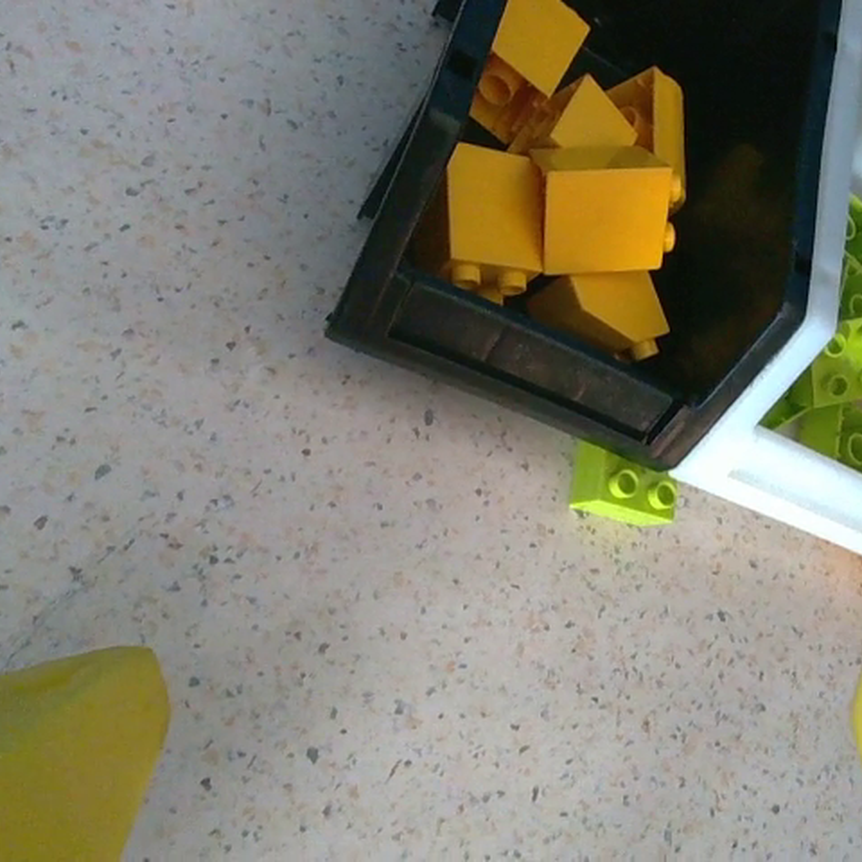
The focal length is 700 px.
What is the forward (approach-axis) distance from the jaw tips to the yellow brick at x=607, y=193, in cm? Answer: 15.6
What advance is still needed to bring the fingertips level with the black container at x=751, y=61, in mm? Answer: 226
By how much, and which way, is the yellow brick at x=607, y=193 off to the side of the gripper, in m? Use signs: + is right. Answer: 0.030
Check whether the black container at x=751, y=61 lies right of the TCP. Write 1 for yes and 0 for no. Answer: 1
